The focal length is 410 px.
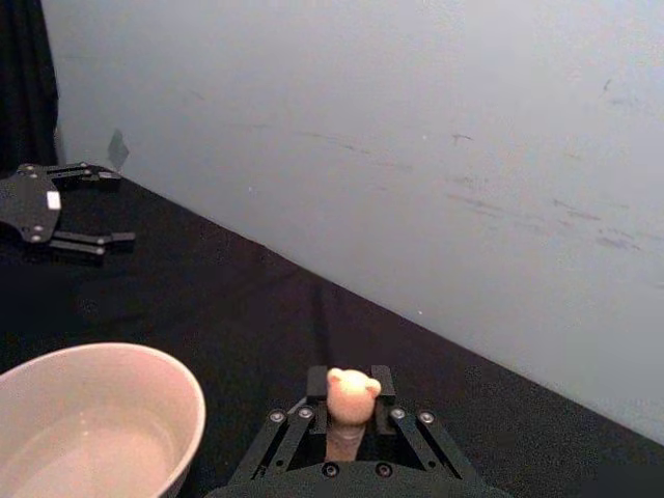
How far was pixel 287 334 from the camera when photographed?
0.43 m

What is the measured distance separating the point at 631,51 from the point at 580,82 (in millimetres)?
37

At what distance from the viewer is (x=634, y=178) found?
0.34 meters

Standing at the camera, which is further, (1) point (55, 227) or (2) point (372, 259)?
(2) point (372, 259)

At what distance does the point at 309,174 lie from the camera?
52.7 cm

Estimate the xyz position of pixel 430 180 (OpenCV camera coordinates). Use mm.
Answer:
(108, -74, 438)

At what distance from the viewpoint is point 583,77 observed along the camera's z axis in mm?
337

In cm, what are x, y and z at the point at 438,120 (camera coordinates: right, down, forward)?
(11.1, -13.1, 41.5)

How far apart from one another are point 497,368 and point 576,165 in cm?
21.8

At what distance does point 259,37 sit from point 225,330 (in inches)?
14.22

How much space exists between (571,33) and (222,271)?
0.44 m

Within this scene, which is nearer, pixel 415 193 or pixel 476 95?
pixel 476 95

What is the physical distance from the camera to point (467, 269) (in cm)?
44.2

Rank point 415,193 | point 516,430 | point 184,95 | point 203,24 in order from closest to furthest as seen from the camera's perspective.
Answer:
point 516,430 → point 415,193 → point 203,24 → point 184,95

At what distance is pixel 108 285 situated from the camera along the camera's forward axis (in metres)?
0.46

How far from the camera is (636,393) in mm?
381

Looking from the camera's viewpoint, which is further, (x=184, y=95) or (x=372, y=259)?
(x=184, y=95)

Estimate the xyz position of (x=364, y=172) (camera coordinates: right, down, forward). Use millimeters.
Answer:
(41, -90, 480)

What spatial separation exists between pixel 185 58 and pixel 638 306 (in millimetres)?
632

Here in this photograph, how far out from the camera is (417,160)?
1.441 feet

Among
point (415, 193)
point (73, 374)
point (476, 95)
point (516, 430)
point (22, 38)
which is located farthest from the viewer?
point (22, 38)

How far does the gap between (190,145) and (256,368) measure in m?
0.41

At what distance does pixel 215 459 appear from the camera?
0.29m
